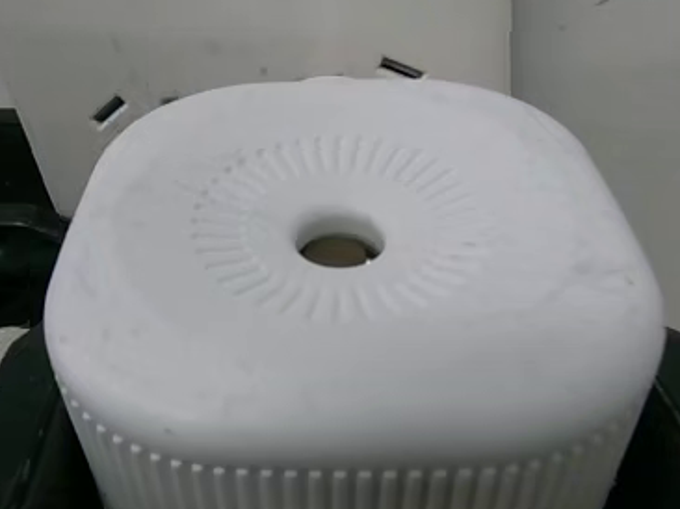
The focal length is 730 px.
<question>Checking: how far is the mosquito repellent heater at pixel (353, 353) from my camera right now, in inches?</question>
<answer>2.4 in</answer>
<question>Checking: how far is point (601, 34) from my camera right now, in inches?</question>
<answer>5.7 in</answer>
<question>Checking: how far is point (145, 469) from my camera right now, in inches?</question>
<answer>2.4 in</answer>
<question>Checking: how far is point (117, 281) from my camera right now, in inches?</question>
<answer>2.6 in</answer>
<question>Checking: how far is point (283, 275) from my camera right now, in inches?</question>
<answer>2.7 in</answer>
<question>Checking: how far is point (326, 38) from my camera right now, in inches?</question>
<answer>4.3 in</answer>
